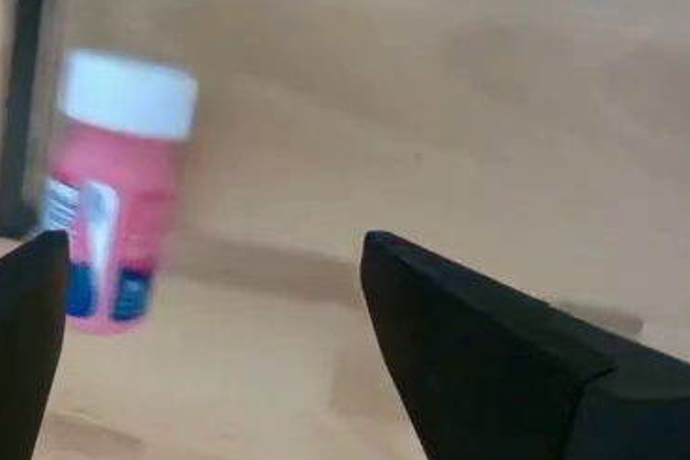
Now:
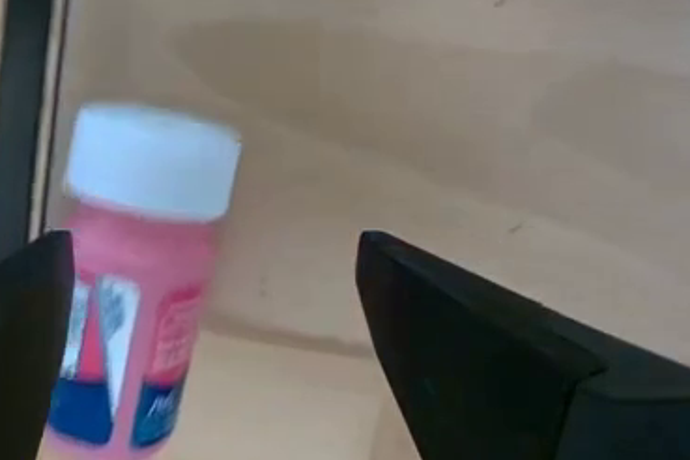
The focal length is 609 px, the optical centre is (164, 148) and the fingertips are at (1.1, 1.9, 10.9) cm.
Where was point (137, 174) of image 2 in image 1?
[118, 102]
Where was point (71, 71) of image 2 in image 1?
[68, 38]
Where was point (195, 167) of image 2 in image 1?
[162, 100]
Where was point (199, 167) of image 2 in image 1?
[165, 100]
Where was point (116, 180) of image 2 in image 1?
[101, 106]
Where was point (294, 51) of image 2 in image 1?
[248, 17]
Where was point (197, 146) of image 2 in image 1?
[165, 85]
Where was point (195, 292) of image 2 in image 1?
[162, 198]
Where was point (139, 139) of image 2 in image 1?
[122, 77]
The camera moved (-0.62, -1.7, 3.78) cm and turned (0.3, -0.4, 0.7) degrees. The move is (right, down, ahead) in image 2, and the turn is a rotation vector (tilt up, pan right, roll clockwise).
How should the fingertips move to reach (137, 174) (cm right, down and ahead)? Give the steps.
In image 1: (118, 102)
Lens distortion: small
With the camera's turn undone = (118, 102) rotated by (-0.3, 0.4, -0.7) degrees = (122, 106)
Shift in y = 106 - 174 = -68 px
Pixels from centre = 106 - 148 = -42 px
Depth = (focal length * move down - pixels from centre * move ahead) / shift = (609 * (-1.7) - (-42) * 3.78) / (-68) = (-1035.3 - (-158.76)) / (-68) = -876.54 / (-68) = 12.9 cm
Right of the camera = (x - centre x) * depth / focal length = (137 - 164) * 12.9 / 609 = -0.6 cm
Down from the camera = (y - centre y) * depth / focal length = (174 - 148) * 12.9 / 609 = 0.6 cm
From the fingertips = (right, down, depth) - fingertips = (-0.6, 0.6, 12.9) - (1.1, 1.9, 10.9) = (-1.7, -1.3, 2.0) cm
Between the fingers? no
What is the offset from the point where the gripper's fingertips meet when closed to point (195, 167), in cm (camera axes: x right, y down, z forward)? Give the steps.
In image 1: (162, 100)
Lens distortion: small
With the camera's turn undone = (162, 100) rotated by (-0.3, 0.4, -0.7) degrees = (166, 103)
Shift in y = 103 - 167 = -64 px
Pixels from centre = 103 - 148 = -45 px
Depth = (focal length * move down - pixels from centre * move ahead) / shift = (609 * (-1.7) - (-45) * 3.78) / (-64) = (-1035.3 - (-170.1)) / (-64) = -865.2 / (-64) = 13.5 cm
Right of the camera = (x - centre x) * depth / focal length = (195 - 164) * 13.5 / 609 = 0.7 cm
Down from the camera = (y - centre y) * depth / focal length = (167 - 148) * 13.5 / 609 = 0.4 cm
From the fingertips = (right, down, depth) - fingertips = (0.7, 0.4, 13.5) - (1.1, 1.9, 10.9) = (-0.4, -1.5, 2.6) cm
Between the fingers? no
